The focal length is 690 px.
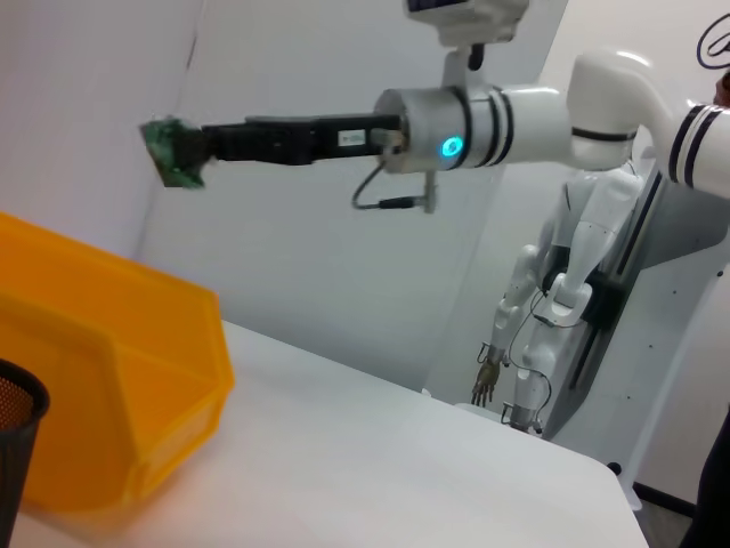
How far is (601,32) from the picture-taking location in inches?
97.84

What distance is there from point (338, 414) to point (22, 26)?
423mm

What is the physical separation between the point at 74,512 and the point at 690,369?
9.232 ft

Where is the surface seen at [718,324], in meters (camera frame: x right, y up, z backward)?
(1.410, -0.185, -2.742)

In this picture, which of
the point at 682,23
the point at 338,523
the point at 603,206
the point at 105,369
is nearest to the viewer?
the point at 105,369

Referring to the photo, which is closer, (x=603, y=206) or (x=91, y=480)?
(x=91, y=480)

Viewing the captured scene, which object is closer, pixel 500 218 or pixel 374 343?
pixel 374 343

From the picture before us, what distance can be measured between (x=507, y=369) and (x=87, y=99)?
2.037 m

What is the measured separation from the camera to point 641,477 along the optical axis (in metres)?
2.866

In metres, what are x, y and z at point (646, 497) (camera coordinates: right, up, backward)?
(1.190, -0.905, -2.889)

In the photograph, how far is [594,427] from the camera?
200.5 centimetres

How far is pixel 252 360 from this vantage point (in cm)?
74.6

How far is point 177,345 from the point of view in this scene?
499 mm

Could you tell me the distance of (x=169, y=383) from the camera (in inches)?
19.72

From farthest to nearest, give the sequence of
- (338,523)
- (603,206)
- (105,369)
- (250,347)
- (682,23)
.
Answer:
(682,23), (603,206), (250,347), (338,523), (105,369)

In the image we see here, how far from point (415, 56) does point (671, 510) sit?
8.897ft

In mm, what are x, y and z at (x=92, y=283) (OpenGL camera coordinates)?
(-190, -4, -503)

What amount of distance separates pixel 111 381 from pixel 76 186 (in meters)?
0.367

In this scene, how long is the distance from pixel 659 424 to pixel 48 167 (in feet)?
9.026

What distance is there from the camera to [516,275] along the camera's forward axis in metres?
2.389

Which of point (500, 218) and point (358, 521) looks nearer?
point (358, 521)

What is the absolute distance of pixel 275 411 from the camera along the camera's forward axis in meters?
0.640

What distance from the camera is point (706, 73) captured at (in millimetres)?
2470
